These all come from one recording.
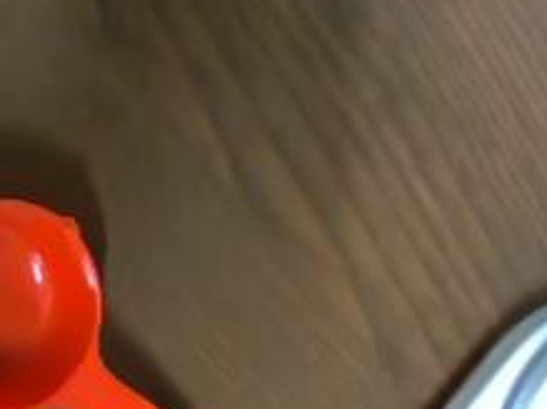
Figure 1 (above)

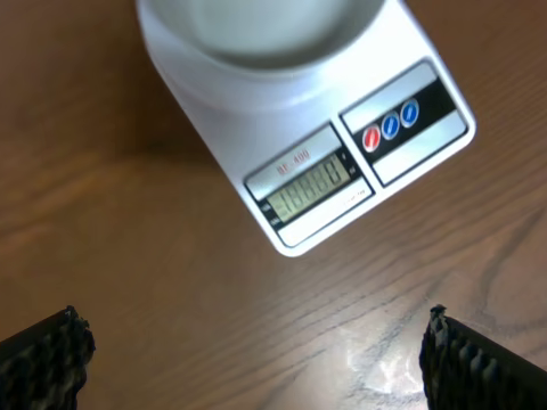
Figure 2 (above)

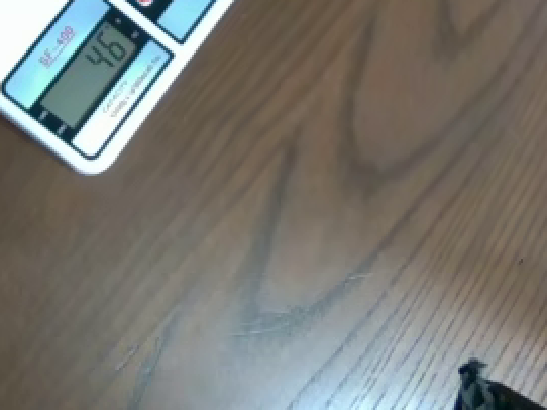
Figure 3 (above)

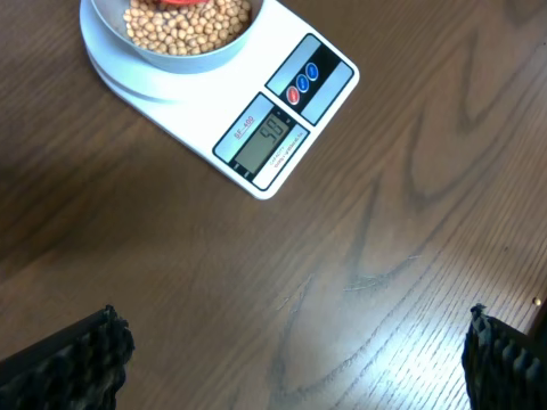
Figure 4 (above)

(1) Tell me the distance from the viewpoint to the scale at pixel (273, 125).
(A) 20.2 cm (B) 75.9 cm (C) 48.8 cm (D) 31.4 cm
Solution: (D) 31.4 cm
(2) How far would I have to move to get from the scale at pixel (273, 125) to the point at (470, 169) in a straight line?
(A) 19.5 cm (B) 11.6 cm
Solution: (A) 19.5 cm
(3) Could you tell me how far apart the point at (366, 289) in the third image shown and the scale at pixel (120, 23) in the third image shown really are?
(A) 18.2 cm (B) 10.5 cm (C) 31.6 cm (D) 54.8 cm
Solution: (A) 18.2 cm
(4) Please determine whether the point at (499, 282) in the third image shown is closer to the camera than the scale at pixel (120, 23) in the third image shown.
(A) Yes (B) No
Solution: (B) No
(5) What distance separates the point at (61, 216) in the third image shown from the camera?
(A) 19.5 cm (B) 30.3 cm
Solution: (B) 30.3 cm
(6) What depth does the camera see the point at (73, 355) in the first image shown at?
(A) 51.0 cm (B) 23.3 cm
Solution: (B) 23.3 cm
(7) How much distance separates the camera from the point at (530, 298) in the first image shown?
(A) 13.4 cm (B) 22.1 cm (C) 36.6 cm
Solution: (C) 36.6 cm
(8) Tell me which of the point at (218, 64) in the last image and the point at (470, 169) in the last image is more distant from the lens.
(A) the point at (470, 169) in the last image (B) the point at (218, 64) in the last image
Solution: (A) the point at (470, 169) in the last image
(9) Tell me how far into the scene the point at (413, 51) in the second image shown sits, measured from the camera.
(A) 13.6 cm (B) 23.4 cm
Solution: (B) 23.4 cm
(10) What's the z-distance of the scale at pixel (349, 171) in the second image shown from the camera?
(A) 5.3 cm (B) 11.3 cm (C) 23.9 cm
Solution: (C) 23.9 cm
